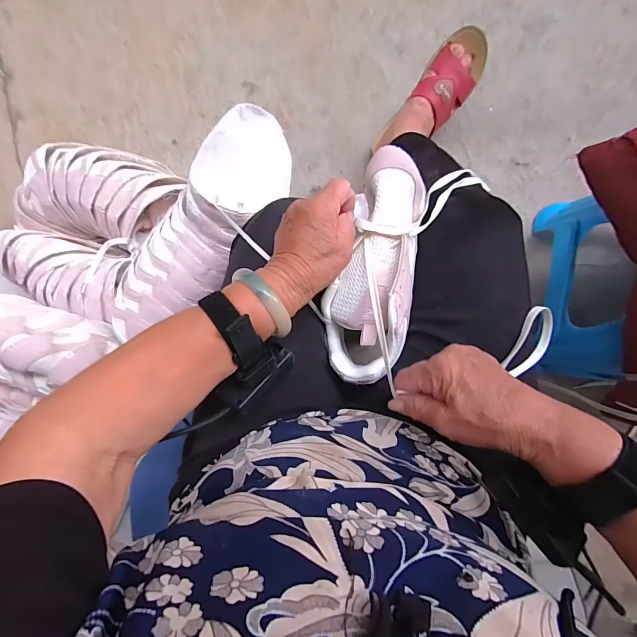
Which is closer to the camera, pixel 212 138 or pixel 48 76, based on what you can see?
pixel 212 138

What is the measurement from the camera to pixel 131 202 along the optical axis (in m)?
0.619

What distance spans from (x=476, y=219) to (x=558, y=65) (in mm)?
570

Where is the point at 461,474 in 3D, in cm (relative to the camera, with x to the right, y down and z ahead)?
(11.9, 13.2, 30.8)

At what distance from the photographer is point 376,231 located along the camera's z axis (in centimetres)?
36.1

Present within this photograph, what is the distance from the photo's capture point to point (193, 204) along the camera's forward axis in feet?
1.642

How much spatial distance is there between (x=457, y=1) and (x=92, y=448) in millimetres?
925

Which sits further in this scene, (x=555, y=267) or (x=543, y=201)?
(x=543, y=201)

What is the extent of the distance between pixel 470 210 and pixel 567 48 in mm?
587

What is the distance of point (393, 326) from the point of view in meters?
0.360

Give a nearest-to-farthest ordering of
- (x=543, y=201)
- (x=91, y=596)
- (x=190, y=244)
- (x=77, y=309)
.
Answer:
1. (x=91, y=596)
2. (x=190, y=244)
3. (x=77, y=309)
4. (x=543, y=201)

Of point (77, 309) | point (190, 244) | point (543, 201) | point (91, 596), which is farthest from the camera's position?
point (543, 201)

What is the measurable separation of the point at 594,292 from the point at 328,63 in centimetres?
66.7

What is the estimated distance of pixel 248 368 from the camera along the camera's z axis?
0.301 m

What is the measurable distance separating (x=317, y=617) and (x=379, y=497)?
9.1cm

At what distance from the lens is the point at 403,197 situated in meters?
0.369

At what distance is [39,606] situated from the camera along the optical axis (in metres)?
0.143

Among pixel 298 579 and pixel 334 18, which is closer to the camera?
pixel 298 579

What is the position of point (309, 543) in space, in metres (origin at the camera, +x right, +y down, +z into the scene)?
(-0.005, 0.122, 0.193)

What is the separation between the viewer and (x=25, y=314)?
1.688ft

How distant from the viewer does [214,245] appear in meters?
0.509

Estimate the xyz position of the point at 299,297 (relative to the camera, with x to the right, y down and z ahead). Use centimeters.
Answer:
(-1.7, -1.6, 30.2)

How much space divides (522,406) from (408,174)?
234 mm
